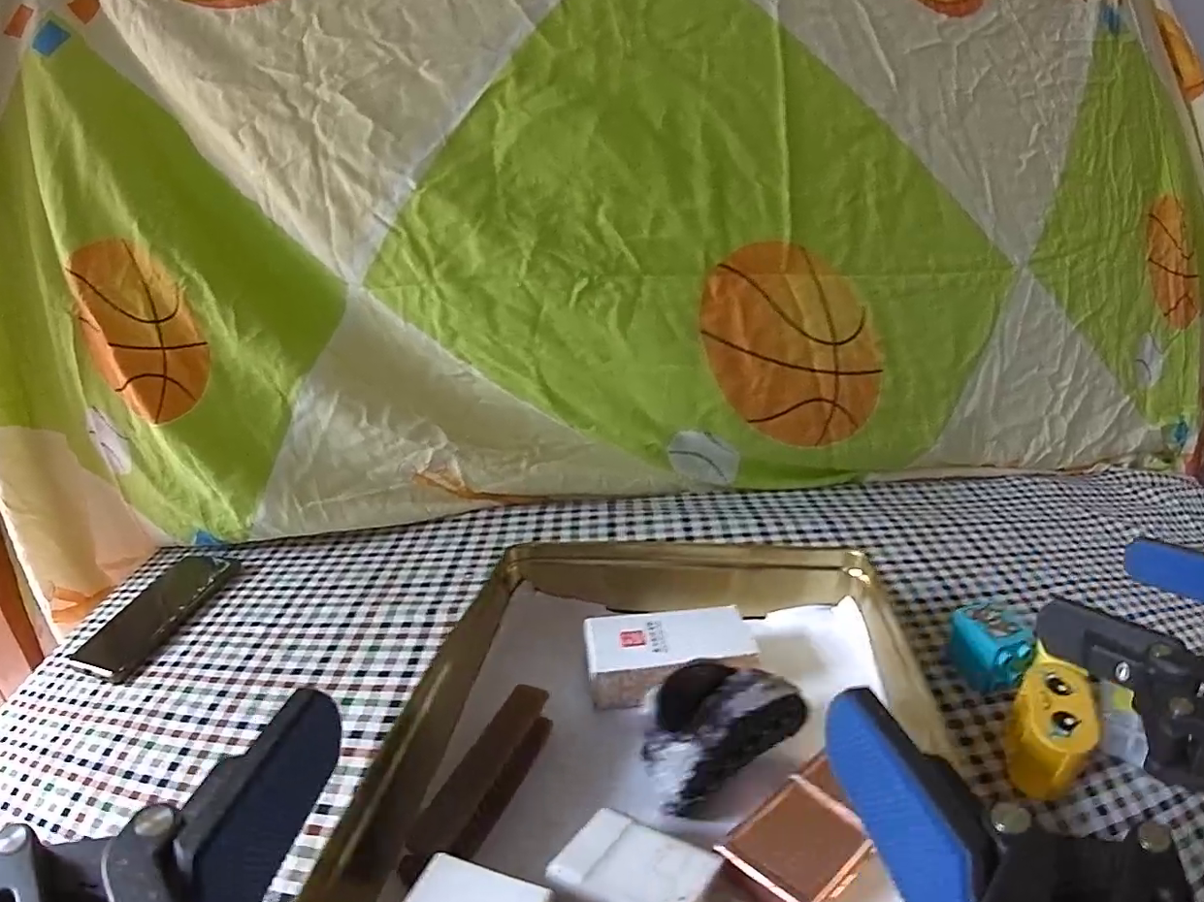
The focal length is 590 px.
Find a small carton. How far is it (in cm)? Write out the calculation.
Pixel: (633, 651)
Opposite edges: (587, 664), (757, 648)
Apparent span = sqrt((757 - 587)^2 + (664 - 648)^2) = 171 px
True span ≈ 7.9 cm
Distance from the camera = focal length * true span / apparent span = 590 * 7.9 / 171 = 27.3 cm
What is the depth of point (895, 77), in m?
0.319
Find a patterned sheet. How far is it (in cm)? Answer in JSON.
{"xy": [352, 616], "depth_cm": 36.3}
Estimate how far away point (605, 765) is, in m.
0.235
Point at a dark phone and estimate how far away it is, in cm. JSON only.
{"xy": [114, 651], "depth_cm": 31.5}
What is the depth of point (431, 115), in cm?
32.3
